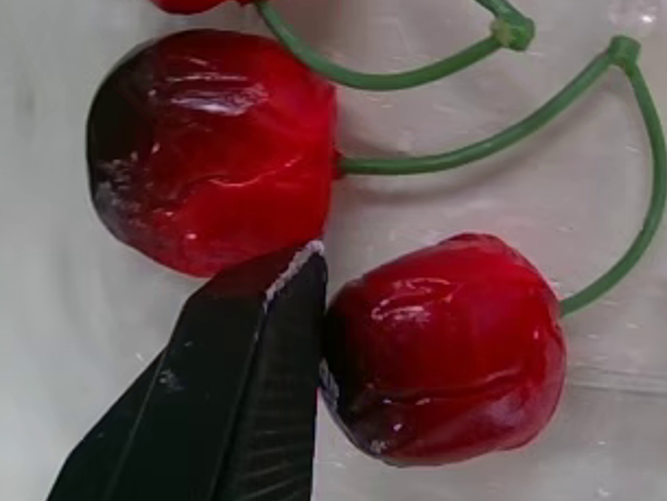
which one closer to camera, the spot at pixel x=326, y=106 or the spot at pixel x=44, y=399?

The spot at pixel x=326, y=106.

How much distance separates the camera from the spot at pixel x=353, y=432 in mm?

Roughly 101 mm.

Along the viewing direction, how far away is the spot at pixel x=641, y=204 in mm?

Roughly 108 mm.

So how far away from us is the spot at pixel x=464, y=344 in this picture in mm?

Roughly 92 mm.

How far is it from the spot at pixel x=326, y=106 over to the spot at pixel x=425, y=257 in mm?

Roughly 21 mm.

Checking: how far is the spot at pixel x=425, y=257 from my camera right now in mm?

Roughly 101 mm.

